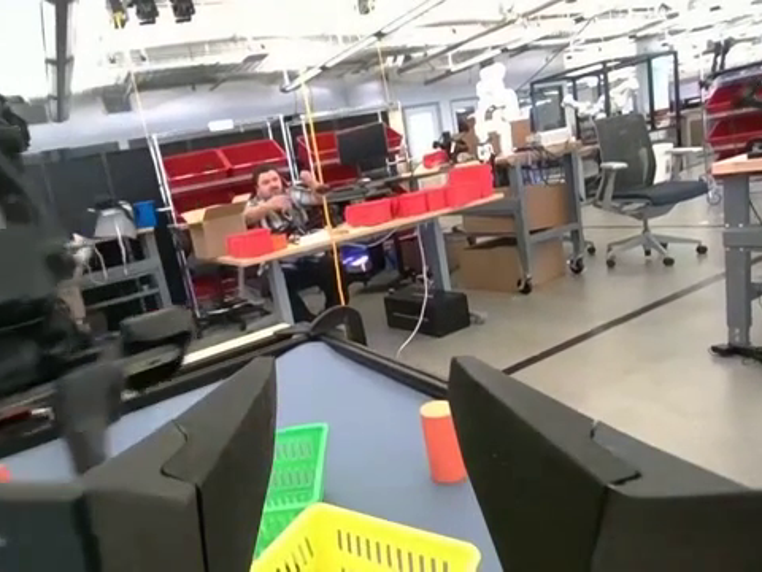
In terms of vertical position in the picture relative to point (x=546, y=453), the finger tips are further up.
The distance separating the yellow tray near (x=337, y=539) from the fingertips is 25 centimeters.
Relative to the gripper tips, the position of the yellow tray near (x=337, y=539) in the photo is lower.
